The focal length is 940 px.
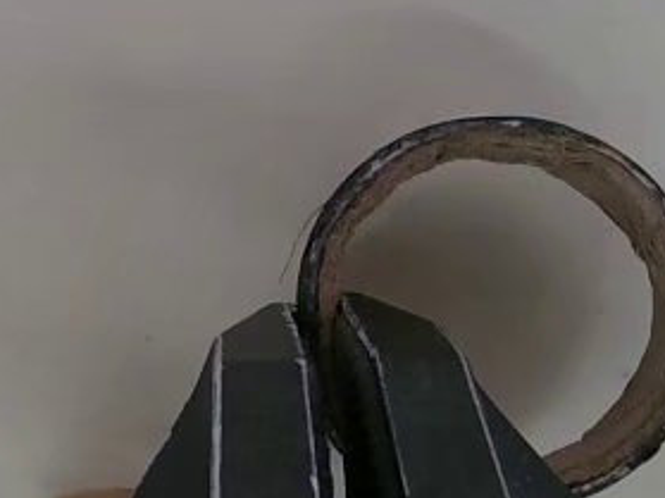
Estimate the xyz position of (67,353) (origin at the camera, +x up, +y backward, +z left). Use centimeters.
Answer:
(-1.2, -10.1, 2.9)

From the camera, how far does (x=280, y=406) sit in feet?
0.241

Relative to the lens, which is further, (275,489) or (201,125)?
(201,125)

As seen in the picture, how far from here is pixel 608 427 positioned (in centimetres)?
10.2

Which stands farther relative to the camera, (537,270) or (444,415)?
(537,270)

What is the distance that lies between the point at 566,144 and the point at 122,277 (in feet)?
0.163

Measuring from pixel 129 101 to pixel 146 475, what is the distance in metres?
0.050

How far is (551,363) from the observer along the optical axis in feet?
0.355

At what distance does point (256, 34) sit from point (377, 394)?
0.158ft

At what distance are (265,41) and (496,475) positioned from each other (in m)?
0.058

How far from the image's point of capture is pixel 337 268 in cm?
10.2

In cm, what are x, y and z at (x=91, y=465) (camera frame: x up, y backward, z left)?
(-2.4, -10.0, 2.7)

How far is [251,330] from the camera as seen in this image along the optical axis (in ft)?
0.302

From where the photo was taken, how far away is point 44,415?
0.329 ft

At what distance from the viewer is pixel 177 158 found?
104 millimetres

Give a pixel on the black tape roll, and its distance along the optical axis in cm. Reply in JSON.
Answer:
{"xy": [663, 277], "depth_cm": 10.4}

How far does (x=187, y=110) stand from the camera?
0.105m

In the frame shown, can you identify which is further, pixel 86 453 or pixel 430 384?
pixel 86 453
